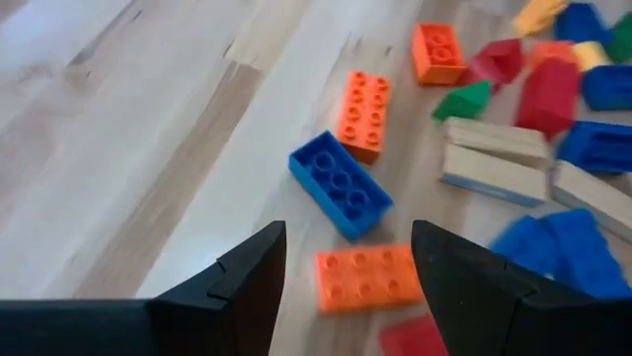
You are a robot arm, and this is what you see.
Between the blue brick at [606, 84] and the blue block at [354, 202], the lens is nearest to the blue block.
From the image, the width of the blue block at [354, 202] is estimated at 4 centimeters.
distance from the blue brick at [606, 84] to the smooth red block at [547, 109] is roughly 9 centimeters
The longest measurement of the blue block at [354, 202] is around 7 centimeters.
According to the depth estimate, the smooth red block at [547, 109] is 23 centimeters from the camera.
